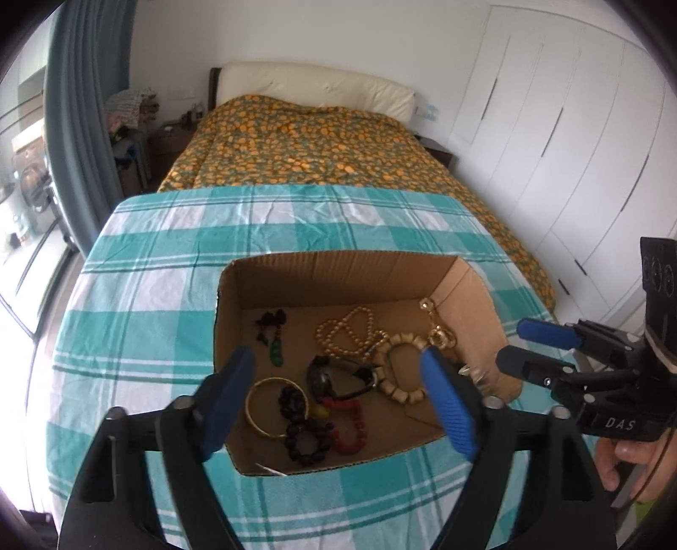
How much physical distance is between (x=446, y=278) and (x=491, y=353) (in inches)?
4.91

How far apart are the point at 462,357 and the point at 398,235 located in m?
0.262

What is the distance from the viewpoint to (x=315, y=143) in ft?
4.985

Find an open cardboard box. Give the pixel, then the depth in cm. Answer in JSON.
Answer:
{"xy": [339, 265], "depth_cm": 28.8}

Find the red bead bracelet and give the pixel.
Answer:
(353,427)

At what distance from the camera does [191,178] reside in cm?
102.5

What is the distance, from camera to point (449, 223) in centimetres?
56.8

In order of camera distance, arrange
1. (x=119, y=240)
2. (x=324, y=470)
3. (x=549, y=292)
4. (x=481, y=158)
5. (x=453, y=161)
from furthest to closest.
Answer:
(x=453, y=161) > (x=481, y=158) > (x=549, y=292) > (x=119, y=240) > (x=324, y=470)

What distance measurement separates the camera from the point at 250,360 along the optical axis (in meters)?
0.107

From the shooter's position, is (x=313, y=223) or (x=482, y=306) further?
(x=313, y=223)

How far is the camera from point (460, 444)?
67 mm

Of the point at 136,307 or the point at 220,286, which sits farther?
the point at 136,307

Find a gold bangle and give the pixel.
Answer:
[265, 406]

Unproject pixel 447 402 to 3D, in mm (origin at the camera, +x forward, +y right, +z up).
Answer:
(82, 41, -45)

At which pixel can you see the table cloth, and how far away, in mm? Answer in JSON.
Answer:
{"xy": [140, 296], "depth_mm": 291}

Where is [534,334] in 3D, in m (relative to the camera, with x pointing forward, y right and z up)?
(0.163, 0.160, -0.044)

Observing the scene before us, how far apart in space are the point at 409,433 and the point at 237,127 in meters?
1.838

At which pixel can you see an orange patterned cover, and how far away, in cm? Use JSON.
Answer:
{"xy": [313, 144], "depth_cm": 149.9}

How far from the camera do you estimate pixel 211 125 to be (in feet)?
4.695

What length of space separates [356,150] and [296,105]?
2.137 ft

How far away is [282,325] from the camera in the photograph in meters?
0.307

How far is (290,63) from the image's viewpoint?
1.514 meters
